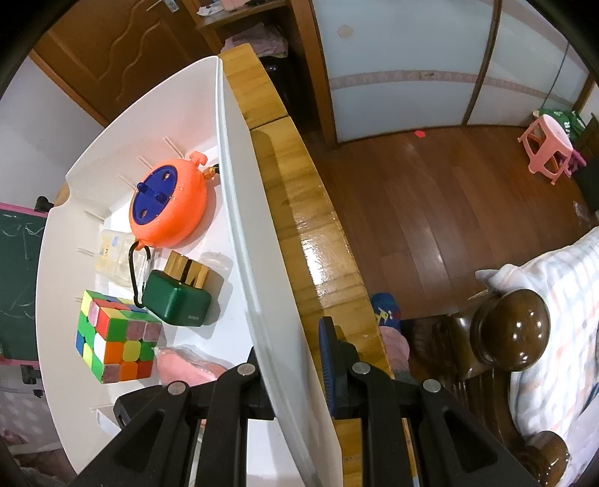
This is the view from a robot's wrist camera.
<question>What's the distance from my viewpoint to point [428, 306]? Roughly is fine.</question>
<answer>Measured from the camera, point [428, 306] is 71 centimeters away.</answer>
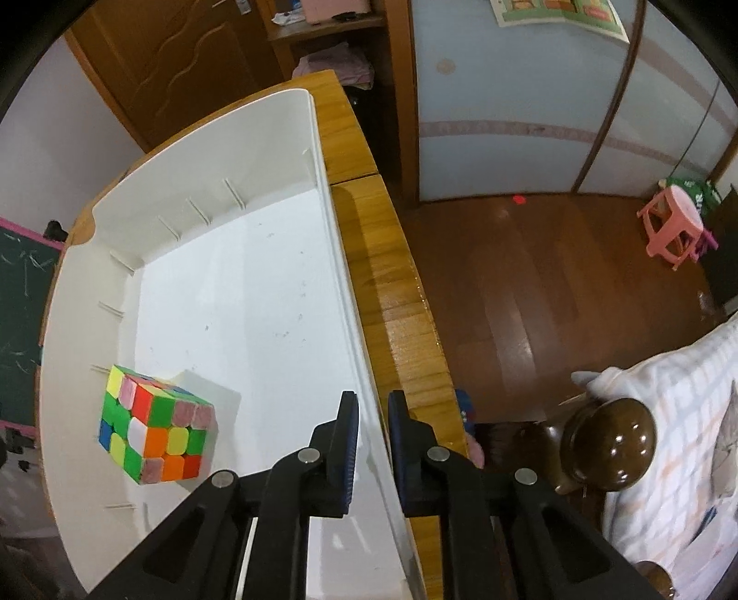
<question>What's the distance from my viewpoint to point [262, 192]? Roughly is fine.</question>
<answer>Measured from the camera, point [262, 192] is 20 centimeters away.</answer>
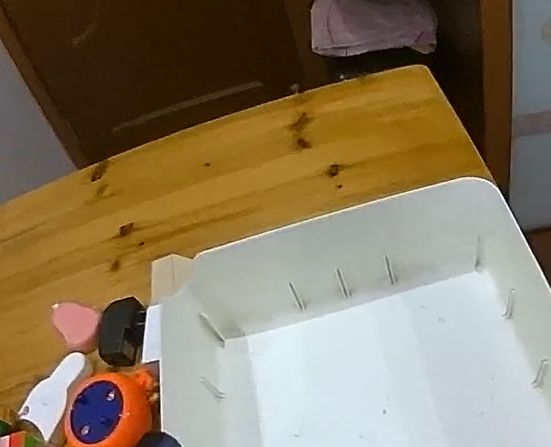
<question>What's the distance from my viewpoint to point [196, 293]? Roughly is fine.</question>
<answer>Measured from the camera, point [196, 293] is 40 centimeters away.</answer>
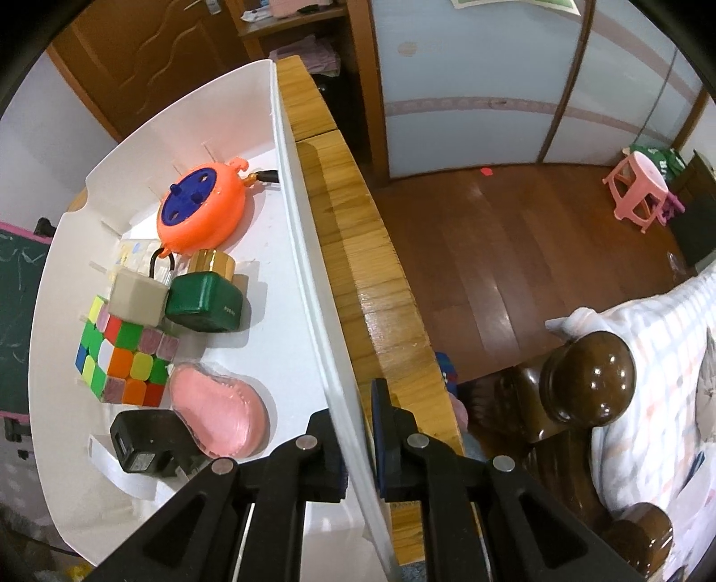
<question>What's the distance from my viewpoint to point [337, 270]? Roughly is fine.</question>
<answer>Measured from the camera, point [337, 270] is 16 centimeters away.</answer>
